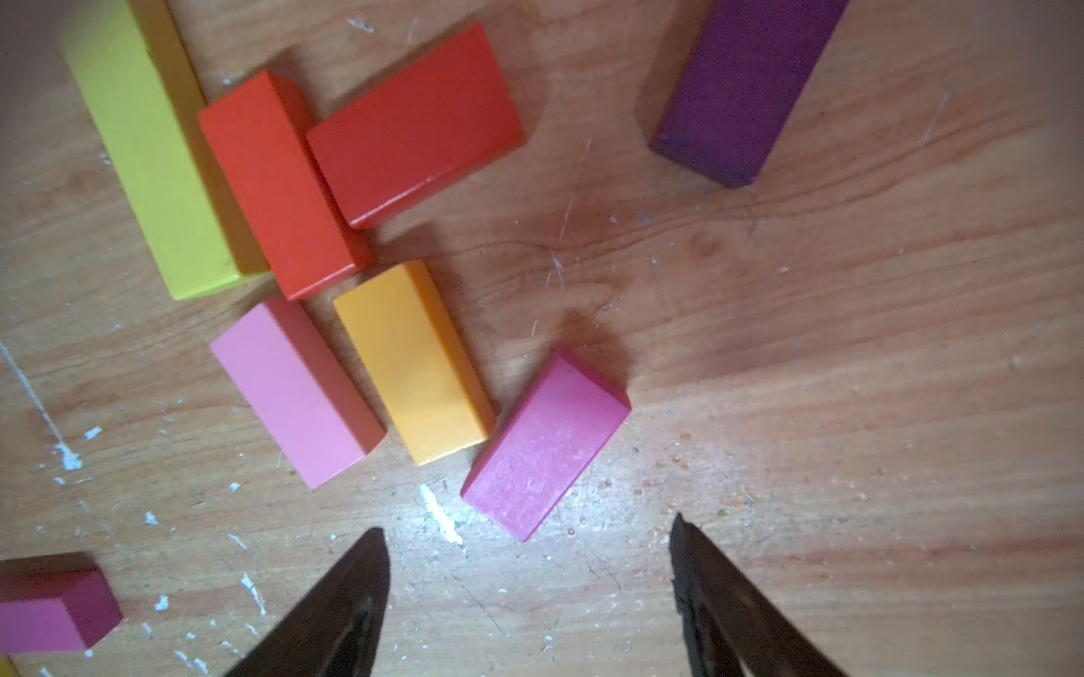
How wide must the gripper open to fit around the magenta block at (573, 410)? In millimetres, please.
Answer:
29 mm wide.
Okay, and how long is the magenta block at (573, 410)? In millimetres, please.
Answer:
Roughly 61 mm.
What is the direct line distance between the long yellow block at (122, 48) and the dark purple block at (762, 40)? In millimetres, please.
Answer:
About 187 mm.
